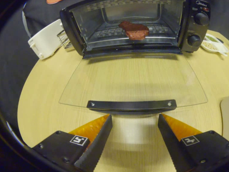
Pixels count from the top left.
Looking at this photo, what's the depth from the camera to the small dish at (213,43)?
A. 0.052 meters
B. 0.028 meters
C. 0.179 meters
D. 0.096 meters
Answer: C. 0.179 meters
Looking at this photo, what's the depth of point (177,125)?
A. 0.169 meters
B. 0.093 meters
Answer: B. 0.093 meters
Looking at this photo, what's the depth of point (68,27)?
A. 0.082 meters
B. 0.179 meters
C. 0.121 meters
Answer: B. 0.179 meters
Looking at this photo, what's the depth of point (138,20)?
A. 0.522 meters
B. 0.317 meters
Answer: B. 0.317 meters
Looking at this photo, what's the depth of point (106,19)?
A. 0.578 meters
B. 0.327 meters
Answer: B. 0.327 meters
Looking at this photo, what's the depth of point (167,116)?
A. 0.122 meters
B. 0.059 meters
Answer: A. 0.122 meters
